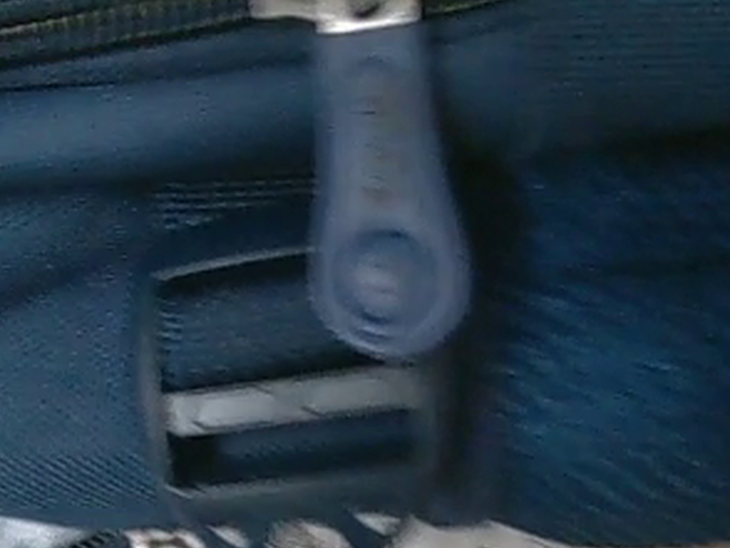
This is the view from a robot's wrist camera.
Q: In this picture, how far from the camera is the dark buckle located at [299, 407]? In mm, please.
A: 97 millimetres.
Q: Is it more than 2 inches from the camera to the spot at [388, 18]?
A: Yep.
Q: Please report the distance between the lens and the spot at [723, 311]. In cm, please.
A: 10.1 centimetres.
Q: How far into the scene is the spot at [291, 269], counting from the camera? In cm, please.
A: 9.8 centimetres.
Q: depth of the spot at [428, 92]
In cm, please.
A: 9.4 centimetres.
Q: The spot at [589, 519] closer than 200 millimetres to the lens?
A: Yep.
